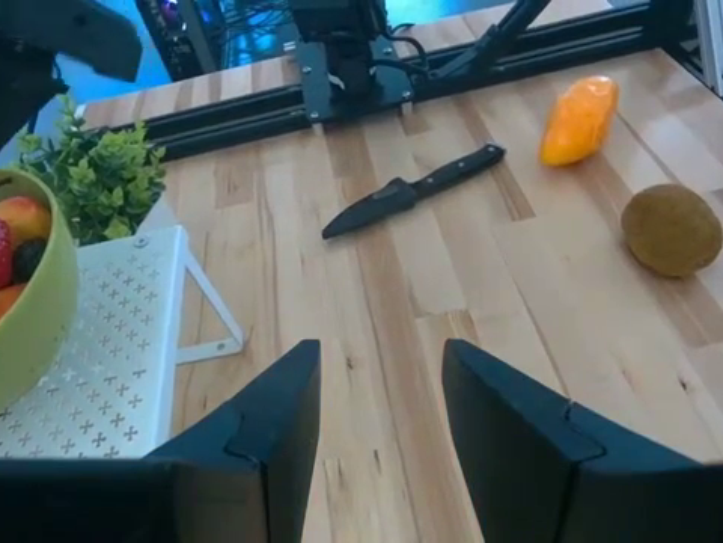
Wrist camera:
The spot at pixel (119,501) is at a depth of 3.3cm.
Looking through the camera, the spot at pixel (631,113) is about 51.7cm away.
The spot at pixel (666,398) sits 33.2cm from the camera.
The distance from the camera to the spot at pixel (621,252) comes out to 41.1cm.
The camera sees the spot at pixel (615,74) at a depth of 56.5cm.
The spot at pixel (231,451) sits 5.8cm from the camera.
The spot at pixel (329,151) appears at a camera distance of 55.8cm.
